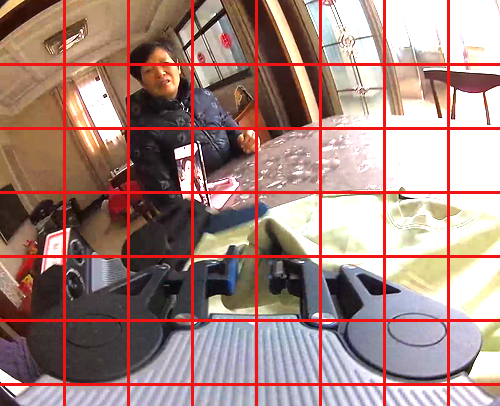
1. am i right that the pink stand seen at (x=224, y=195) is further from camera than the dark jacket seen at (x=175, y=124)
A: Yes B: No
B
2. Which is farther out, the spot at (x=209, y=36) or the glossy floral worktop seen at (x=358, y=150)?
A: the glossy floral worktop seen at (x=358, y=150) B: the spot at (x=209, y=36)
B
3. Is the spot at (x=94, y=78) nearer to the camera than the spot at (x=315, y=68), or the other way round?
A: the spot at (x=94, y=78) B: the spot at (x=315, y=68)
B
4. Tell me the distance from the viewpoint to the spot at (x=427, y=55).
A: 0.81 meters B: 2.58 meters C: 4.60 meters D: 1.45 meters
D
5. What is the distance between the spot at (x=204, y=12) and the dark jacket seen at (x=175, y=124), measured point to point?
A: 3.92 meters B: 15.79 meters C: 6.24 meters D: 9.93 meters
A
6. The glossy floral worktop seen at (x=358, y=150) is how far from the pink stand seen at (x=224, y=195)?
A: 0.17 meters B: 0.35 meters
B
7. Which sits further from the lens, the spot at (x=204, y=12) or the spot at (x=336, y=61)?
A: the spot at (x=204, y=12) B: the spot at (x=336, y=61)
A
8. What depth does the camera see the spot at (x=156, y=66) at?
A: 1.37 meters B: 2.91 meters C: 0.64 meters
C
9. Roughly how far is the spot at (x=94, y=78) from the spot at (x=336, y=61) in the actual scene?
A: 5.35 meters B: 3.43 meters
A
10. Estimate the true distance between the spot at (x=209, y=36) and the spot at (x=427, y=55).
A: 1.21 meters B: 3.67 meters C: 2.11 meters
B
